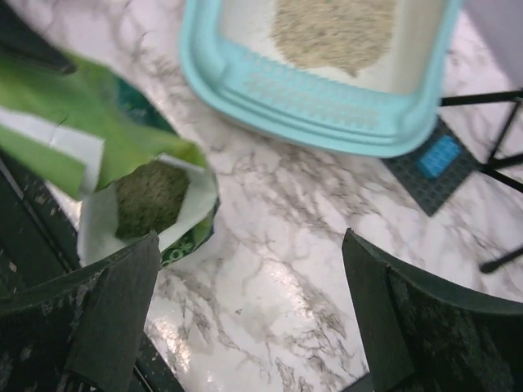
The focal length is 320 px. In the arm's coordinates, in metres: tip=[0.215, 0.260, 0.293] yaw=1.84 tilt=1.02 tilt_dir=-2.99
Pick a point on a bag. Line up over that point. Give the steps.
Bag: at (80, 128)
Going straight down, the gripper lands at: (218, 242)
Error right in the image: about -0.083 m
Error up in the image: about 0.056 m
Image right, in the arm's axes = (cos(yaw), sin(yaw)) = (cos(1.84), sin(1.84)) = (-0.266, 0.964)
Image up, in the arm's axes = (-sin(yaw), cos(yaw)) = (-0.964, -0.266)
Move = error right * image right + error up * image up = -0.083 * (-0.266, 0.964) + 0.056 * (-0.964, -0.266) = (-0.032, -0.095) m
Target = tip + move = (0.215, 0.260) + (-0.032, -0.095) = (0.183, 0.165) m
Length of the move = sqrt((-0.032)^2 + (-0.095)^2) = 0.100 m
Already lined up (within 0.02 m)? 0.100 >= 0.02, so no
